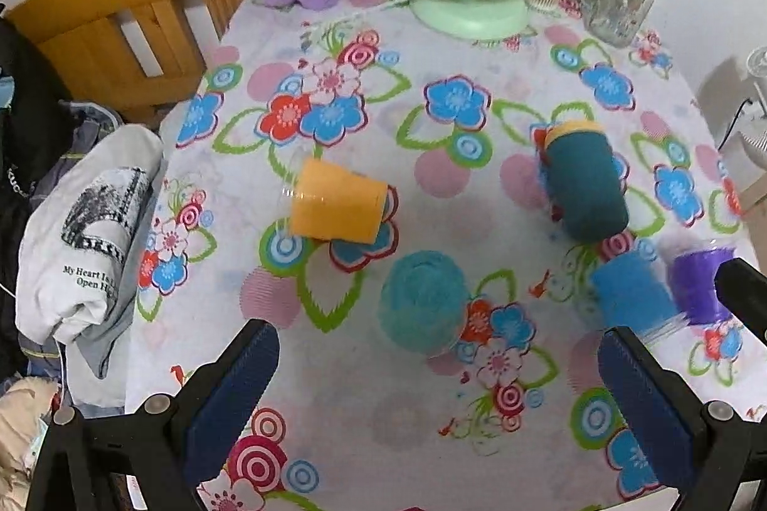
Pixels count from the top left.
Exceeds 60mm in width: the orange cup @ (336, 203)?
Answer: yes
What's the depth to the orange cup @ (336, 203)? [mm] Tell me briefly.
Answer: Roughly 291mm.
